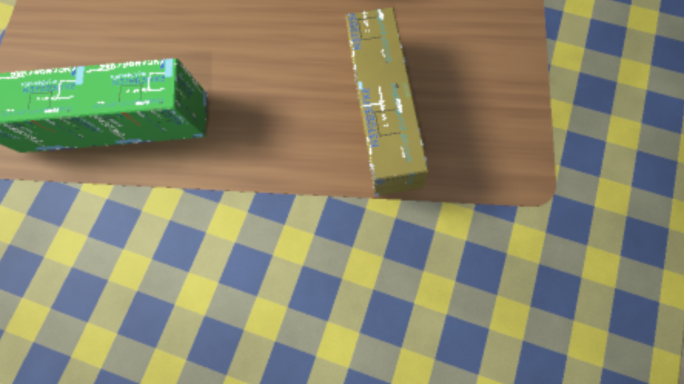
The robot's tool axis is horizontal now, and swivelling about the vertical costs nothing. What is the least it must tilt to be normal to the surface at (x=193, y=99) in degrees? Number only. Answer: 0
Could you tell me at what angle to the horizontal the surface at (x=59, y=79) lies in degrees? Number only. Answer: 0
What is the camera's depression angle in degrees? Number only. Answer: 75
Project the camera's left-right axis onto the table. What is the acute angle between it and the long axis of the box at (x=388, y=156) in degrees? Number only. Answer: 82
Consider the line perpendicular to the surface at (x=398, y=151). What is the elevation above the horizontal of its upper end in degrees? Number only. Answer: 90
